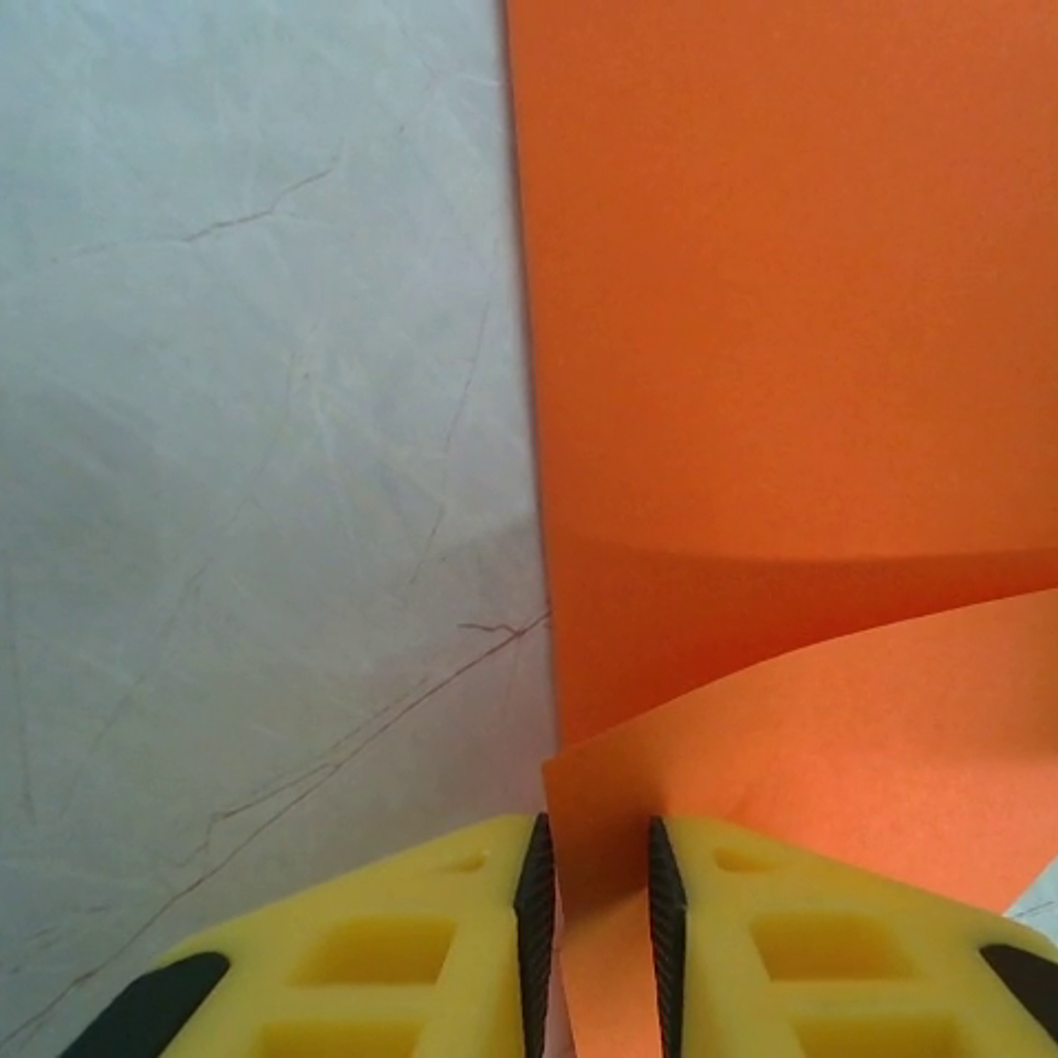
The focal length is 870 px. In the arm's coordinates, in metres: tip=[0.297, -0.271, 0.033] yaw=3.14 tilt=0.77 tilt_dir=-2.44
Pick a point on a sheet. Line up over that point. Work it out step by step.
Sheet: at (893, 331)
Going straight down, the gripper lands at: (539, 829)
Gap right in the image ≈ 0.060 m
Gap up in the image ≈ 0.066 m
Image right, in the arm's axes = (cos(yaw), sin(yaw)) = (cos(3.14), sin(3.14)) = (-1.000, 0.002)
Image up, in the arm's axes = (-sin(yaw), cos(yaw)) = (-0.002, -1.000)
Move = gap right × image right + gap up × image up = 0.060 × (-1.000, 0.002) + 0.066 × (-0.002, -1.000) = (-0.060, -0.066) m
New position = tip + move = (0.297, -0.271) + (-0.060, -0.066) = (0.237, -0.337) m
Distance to move = √((-0.060)² + (-0.066)²) = 0.089 m
Lined up before the move (within 0.02 m)? 0.089 ≥ 0.02, so no
